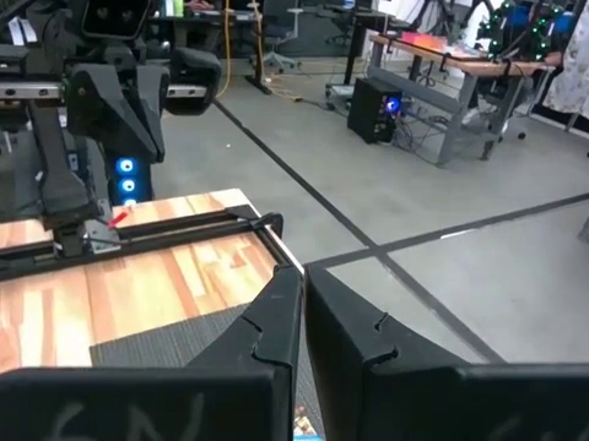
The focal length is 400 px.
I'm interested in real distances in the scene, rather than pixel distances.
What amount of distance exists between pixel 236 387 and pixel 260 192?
275.4 centimetres

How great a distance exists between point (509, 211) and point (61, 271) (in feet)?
9.946

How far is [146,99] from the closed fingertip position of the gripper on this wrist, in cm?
23.3

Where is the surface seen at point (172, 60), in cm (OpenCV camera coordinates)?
(-10.0, -13.1, 32.1)

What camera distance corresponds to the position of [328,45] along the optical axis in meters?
5.636

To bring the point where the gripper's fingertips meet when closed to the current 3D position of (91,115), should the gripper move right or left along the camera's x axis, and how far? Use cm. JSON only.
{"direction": "left", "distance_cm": 14.7}

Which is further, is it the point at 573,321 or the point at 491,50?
the point at 491,50

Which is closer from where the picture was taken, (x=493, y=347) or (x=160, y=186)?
(x=493, y=347)

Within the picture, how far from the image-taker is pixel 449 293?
7.004 feet

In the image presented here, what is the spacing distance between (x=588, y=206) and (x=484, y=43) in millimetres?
1580

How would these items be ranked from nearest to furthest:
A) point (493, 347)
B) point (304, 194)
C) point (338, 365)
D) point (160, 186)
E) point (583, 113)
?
point (338, 365)
point (493, 347)
point (160, 186)
point (304, 194)
point (583, 113)

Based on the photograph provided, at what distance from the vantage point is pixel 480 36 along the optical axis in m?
3.494

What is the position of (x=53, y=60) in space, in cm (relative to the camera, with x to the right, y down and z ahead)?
(-17.7, -11.8, 28.1)

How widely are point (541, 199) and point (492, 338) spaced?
1.818 m

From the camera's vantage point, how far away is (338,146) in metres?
3.668

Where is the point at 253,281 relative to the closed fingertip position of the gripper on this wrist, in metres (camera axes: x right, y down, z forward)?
(-0.082, 0.096, 0.641)

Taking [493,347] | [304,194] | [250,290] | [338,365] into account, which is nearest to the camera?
[338,365]

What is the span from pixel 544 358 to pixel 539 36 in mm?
2828

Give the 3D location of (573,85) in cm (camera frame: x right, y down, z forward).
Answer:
(317.1, -154.5, 471.5)

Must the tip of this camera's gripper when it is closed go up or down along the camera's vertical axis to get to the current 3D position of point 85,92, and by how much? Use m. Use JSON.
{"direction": "up", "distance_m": 0.105}

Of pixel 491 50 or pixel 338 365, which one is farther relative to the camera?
pixel 491 50

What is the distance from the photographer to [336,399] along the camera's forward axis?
0.248 feet

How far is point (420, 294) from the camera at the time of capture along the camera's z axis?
6.884ft

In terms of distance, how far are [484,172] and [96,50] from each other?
373.7cm

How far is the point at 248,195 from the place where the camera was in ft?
8.909

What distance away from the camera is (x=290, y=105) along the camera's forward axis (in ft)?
14.734

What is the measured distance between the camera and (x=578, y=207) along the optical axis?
3188 mm
